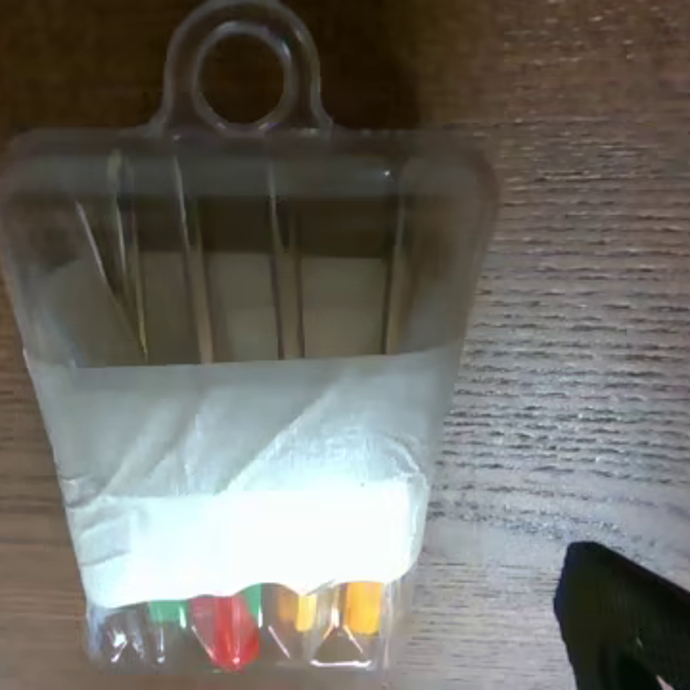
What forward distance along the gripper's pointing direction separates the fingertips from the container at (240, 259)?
3.4 cm

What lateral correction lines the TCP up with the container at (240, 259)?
0.2 cm left

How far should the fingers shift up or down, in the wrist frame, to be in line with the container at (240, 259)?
3.9 cm up

